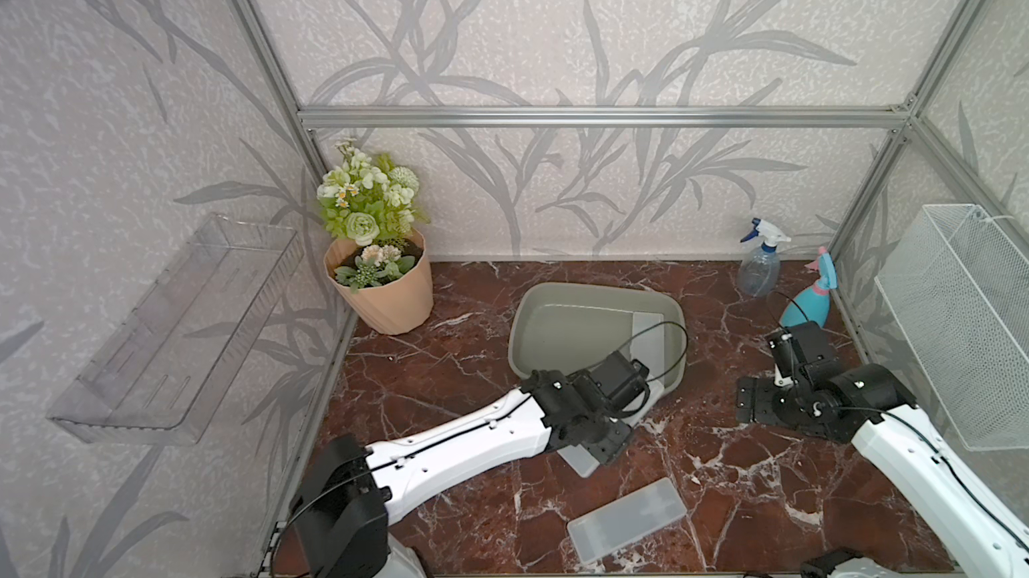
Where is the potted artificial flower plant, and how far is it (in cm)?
(382, 265), 95.8 cm
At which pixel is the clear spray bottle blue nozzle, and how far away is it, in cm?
(759, 271), 116.7 cm
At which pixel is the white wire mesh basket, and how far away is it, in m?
(1017, 376), 0.613 m
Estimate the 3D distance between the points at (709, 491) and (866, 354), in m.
0.530
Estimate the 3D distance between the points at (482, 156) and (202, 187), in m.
0.495
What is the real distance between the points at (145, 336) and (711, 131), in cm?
100.5
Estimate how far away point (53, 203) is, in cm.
53.7
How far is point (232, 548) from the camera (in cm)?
80.9
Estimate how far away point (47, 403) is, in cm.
53.1
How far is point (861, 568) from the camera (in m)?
0.627
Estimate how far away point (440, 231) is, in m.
1.212
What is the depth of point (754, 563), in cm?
80.1
